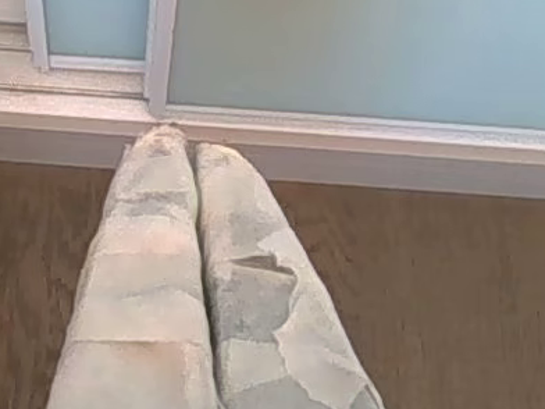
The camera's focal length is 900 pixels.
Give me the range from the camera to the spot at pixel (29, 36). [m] 0.710
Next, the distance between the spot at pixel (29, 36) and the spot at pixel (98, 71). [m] 0.071
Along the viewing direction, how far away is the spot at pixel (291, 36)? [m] 0.669
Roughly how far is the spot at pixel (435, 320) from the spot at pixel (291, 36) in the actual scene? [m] 0.288
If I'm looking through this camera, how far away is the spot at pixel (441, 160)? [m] 0.816
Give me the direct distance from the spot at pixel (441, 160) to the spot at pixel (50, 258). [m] 0.349
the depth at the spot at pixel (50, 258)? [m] 0.756
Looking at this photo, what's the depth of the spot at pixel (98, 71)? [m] 0.757
